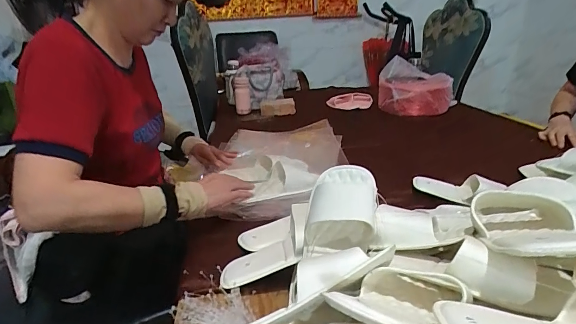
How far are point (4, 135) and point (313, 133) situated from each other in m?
1.738

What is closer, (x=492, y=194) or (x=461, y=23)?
(x=492, y=194)

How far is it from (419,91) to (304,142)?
2.250ft

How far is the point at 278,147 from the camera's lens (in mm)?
1044

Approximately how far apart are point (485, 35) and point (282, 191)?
172.0cm

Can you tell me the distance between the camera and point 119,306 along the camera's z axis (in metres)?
0.756

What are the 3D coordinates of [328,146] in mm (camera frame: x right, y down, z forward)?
(119, -45, 1015)

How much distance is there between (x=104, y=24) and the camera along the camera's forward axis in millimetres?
685

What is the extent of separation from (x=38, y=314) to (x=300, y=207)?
0.608 meters

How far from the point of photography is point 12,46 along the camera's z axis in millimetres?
1847

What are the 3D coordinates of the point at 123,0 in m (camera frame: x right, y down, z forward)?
(-0.301, -0.295, 0.634)

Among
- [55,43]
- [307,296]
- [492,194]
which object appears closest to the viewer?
[307,296]

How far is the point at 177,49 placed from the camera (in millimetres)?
1521

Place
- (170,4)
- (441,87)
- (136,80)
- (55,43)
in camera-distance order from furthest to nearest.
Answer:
(441,87), (136,80), (170,4), (55,43)

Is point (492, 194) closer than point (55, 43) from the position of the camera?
Yes

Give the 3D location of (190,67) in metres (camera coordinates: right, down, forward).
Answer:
(-0.447, -0.434, 1.585)

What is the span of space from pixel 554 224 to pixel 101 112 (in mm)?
725

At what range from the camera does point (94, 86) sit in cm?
62.6

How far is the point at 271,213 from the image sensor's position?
2.409 ft

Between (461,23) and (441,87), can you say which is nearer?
(441,87)

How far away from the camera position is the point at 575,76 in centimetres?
129.9

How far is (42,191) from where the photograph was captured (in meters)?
0.494

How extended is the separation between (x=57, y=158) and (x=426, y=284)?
543 mm
